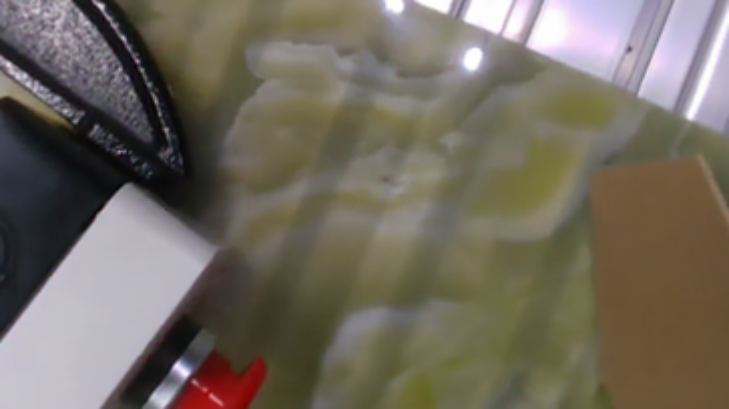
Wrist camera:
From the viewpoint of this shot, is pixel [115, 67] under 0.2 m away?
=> no
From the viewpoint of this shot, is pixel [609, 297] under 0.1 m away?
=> no
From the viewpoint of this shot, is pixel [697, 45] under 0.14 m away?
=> no
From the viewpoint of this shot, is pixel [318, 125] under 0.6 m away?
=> yes
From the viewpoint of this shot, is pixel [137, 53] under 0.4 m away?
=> yes
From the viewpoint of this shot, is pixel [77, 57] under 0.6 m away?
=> yes
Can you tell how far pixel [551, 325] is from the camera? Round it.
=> 0.30 m
